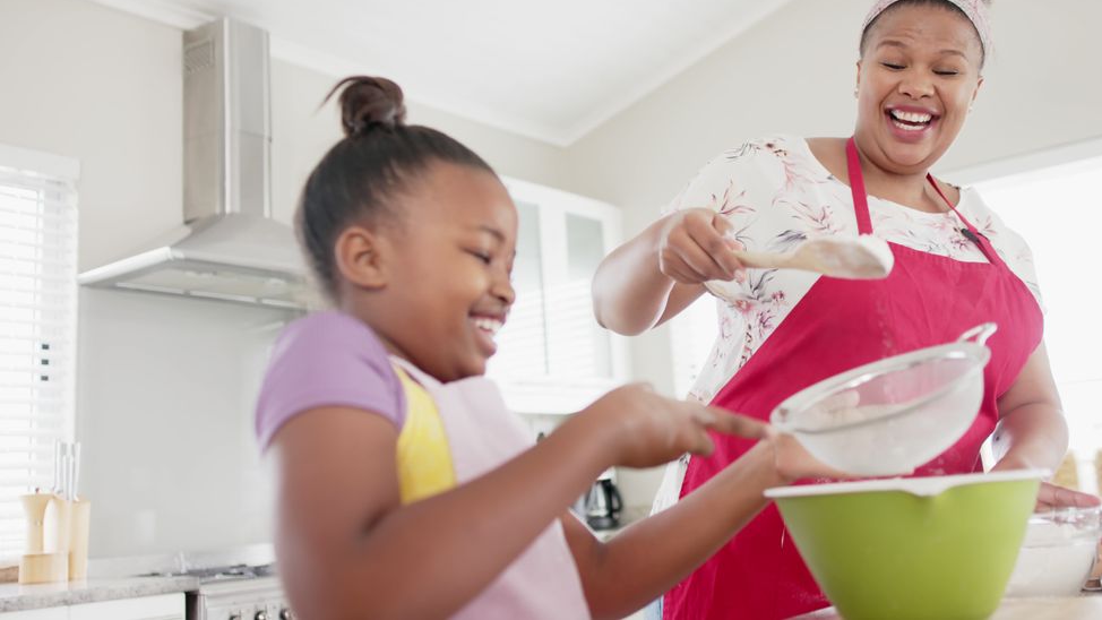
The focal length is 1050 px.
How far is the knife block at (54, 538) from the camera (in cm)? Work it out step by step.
Edges: (53, 493), (53, 583)
True span ~ 23.7 cm
Span in the image = 583 - 493 = 90 px
Depth = focal length * true span / span in the image = 1050 * 23.7 / 90 = 276.5 cm
